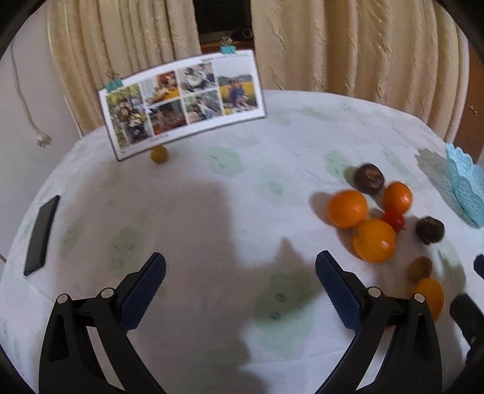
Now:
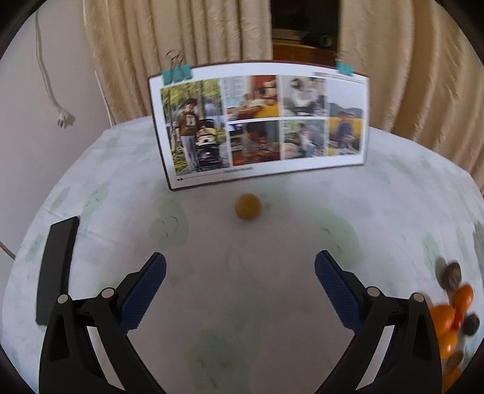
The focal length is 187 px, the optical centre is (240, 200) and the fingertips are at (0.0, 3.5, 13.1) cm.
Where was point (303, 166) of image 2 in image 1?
[206, 126]
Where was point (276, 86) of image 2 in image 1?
[175, 76]
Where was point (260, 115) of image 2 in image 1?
[167, 98]
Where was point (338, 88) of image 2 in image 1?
[223, 65]
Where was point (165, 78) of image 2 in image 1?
[107, 89]
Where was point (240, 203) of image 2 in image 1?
[153, 153]
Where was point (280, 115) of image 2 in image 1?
[180, 95]
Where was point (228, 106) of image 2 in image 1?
[146, 98]
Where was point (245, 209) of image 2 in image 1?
[157, 156]
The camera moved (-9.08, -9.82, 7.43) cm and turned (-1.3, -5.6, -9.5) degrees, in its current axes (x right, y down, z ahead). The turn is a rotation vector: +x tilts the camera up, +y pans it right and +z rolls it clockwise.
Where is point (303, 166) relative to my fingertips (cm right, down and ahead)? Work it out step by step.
In image 1: (206, 126)
Lens distortion: too large to triangulate
Estimated depth ≈ 23.6 cm
Right of the camera ≈ 8.4 cm
Down from the camera ≈ -4.4 cm
Offset = (right, down, depth) − fingertips = (8.4, -4.4, 23.6) − (0.0, 3.5, 13.1) = (8.4, -7.9, 10.5) cm
If I closed now, would that point be between the fingertips? no
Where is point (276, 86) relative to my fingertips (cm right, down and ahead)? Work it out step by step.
In image 1: (175, 76)
Lens distortion: too large to triangulate
Estimated depth ≈ 18.0 cm
Right of the camera ≈ 4.2 cm
Down from the camera ≈ -12.8 cm
Offset = (right, down, depth) − fingertips = (4.2, -12.8, 18.0) − (0.0, 3.5, 13.1) = (4.2, -16.3, 4.9) cm
If I closed now, would that point be between the fingertips? no
